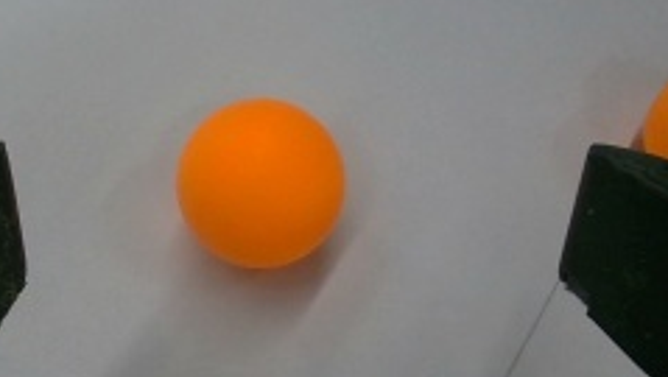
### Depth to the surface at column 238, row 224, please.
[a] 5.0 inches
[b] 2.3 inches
[a]

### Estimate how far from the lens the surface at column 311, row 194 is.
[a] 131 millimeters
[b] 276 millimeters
[a]

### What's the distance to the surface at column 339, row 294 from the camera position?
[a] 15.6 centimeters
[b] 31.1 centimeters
[a]

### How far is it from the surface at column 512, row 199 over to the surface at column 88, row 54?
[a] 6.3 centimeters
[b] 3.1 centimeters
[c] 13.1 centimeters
[c]

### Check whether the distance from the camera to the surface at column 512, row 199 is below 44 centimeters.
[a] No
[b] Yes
[b]

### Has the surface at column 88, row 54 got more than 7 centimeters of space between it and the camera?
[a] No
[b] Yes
[b]

